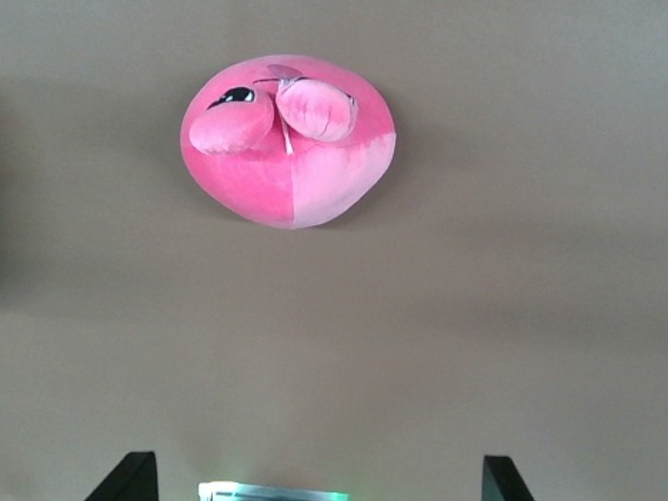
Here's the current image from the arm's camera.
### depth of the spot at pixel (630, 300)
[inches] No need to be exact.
24

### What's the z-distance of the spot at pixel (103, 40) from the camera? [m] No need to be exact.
0.54

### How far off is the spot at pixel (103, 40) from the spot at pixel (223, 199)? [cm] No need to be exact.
21

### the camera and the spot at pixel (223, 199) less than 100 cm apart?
Yes

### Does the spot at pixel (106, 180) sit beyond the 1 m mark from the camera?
No

